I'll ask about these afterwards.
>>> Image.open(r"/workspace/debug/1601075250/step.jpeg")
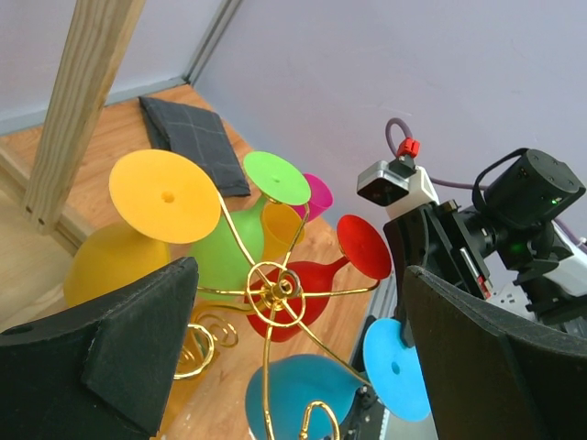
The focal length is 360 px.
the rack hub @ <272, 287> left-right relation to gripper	left
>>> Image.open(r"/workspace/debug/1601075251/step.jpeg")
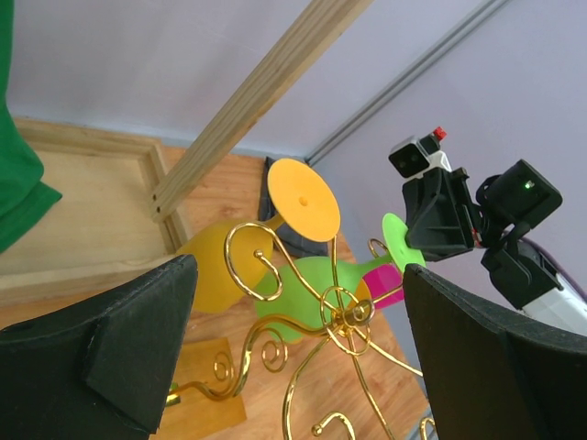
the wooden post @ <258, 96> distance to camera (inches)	16.9
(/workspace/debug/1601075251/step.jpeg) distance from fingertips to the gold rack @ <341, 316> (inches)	5.7
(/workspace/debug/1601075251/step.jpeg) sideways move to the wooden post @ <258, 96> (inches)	left: 2.2
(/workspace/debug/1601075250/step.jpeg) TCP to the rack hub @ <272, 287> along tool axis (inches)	2.5
